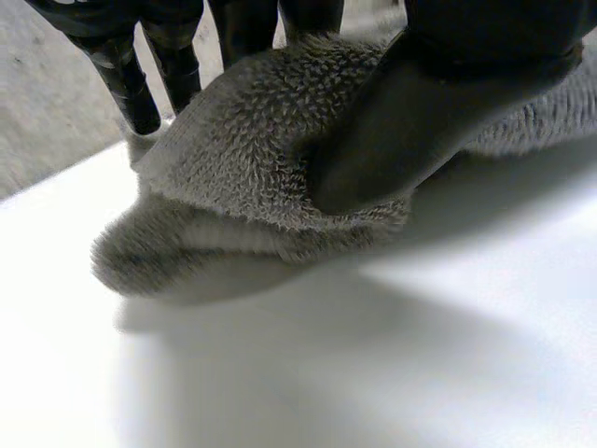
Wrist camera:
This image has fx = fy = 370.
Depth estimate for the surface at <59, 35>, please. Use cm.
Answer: Approximately 53.1 centimeters.
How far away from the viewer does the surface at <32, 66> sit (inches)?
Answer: Approximately 20.1 inches.
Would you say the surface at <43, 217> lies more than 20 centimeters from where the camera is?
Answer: Yes.
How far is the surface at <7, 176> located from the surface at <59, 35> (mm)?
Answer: Approximately 220 millimeters.
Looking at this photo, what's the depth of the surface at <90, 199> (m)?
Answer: Approximately 0.435 meters.
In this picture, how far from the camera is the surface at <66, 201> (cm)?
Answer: Approximately 44.4 centimeters.
